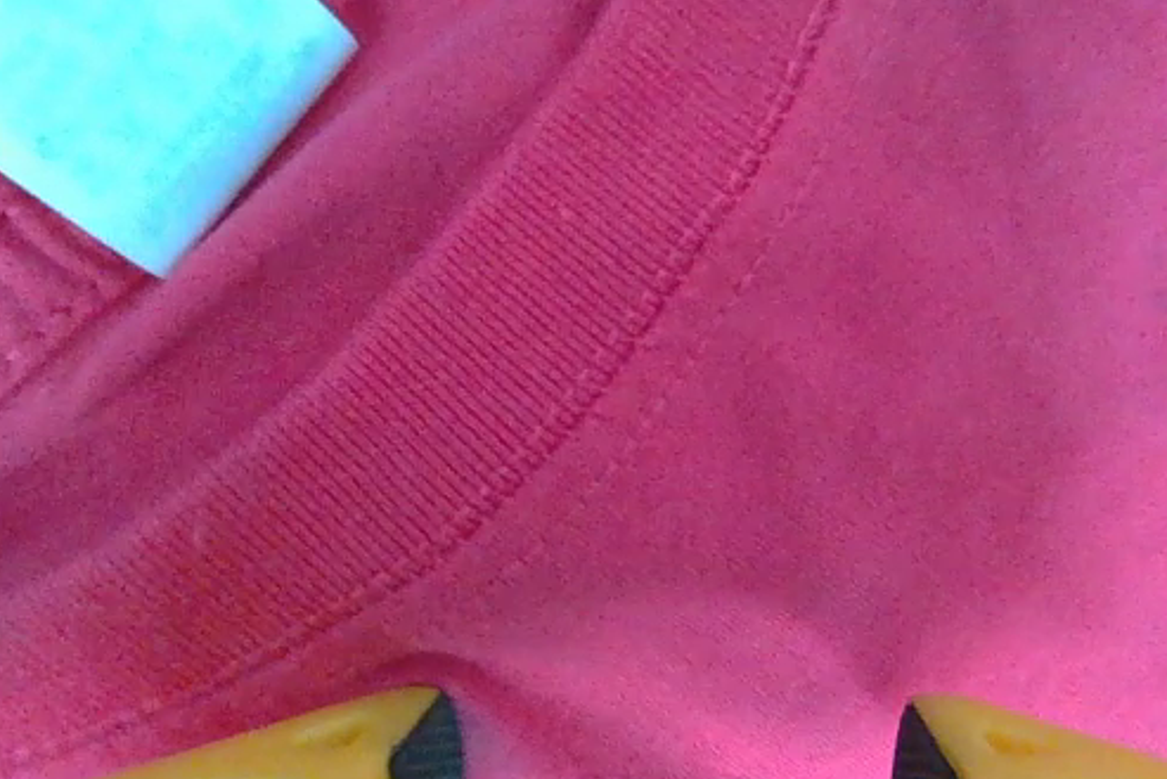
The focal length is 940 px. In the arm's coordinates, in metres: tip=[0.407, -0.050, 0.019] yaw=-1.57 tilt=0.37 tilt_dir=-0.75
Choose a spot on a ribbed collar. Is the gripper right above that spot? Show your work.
Ribbed collar: at (519, 297)
Where the gripper would land: (669, 721)
Offset right in the picture ≈ -0.014 m
Offset up in the picture ≈ 0.043 m
Picture right, in the arm's axes = (cos(yaw), sin(yaw)) = (cos(-1.57), sin(-1.57)) = (0.001, -1.000)
Picture up, in the arm's axes = (-sin(yaw), cos(yaw)) = (1.000, 0.001)
Move = offset right × picture right + offset up × picture up = -0.014 × (0.001, -1.000) + 0.043 × (1.000, 0.001) = (0.043, 0.014) m
New position = tip + move = (0.407, -0.050) + (0.043, 0.014) = (0.450, -0.036) m
Length of the move = √(0.043² + 0.014²) = 0.045 m
Lined up (within 0.02 m)? 0.045 ≥ 0.02, so no
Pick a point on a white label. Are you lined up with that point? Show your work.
White label: at (117, 46)
Where the gripper would land: (669, 721)
Offset right in the picture ≈ -0.047 m
Offset up in the picture ≈ 0.065 m
Picture right, in the arm's axes = (cos(yaw), sin(yaw)) = (cos(-1.57), sin(-1.57)) = (0.001, -1.000)
Picture up, in the arm's axes = (-sin(yaw), cos(yaw)) = (1.000, 0.001)
Move = offset right × picture right + offset up × picture up = -0.047 × (0.001, -1.000) + 0.065 × (1.000, 0.001) = (0.065, 0.047) m
New position = tip + move = (0.407, -0.050) + (0.065, 0.047) = (0.472, -0.003) m
Length of the move = √(0.065² + 0.047²) = 0.080 m
Lined up (within 0.02 m)? 0.080 ≥ 0.02, so no
